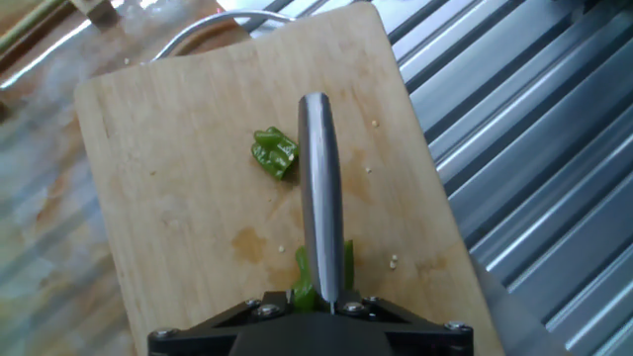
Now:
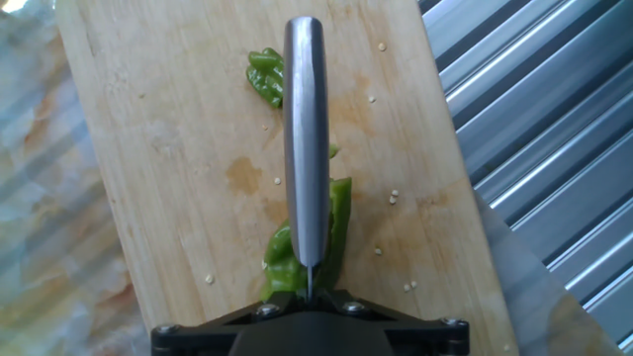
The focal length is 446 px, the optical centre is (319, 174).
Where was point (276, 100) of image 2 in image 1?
[280, 172]
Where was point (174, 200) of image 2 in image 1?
[181, 272]
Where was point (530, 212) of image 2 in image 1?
[525, 273]
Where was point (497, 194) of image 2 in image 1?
[491, 257]
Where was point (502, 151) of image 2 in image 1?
[493, 215]
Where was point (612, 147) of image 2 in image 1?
[595, 209]
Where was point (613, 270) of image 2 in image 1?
[610, 328]
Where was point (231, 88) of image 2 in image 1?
[237, 163]
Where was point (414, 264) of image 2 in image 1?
hidden
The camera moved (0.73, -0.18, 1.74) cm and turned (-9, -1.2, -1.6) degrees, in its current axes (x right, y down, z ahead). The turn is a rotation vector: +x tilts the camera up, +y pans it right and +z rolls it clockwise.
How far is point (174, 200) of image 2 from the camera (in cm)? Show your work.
Match in image 1: (181, 272)
Lens distortion: small
Without the rotation = (181, 272) rotated by (9, 1.2, 1.6) degrees = (192, 196)
Disparity in x = 192 - 174 = 18 px
Pixels from centre = 192 - 319 = -127 px
Depth = (focal length × move right - pixels from centre × move ahead) / disparity = (446 × 0.73 - (-127) × 1.74) / 18 = (325.58 - (-220.98)) / 18 = 546.56 / 18 = 30.4 cm
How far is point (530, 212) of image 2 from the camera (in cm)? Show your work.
Match in image 1: (525, 273)
Lens distortion: small
Without the rotation = (525, 273) rotated by (9, 1.2, 1.6) degrees = (530, 208)
Disparity in y = 208 - 212 = -4 px, too small to triangulate
Depth ≈ 32.0 cm
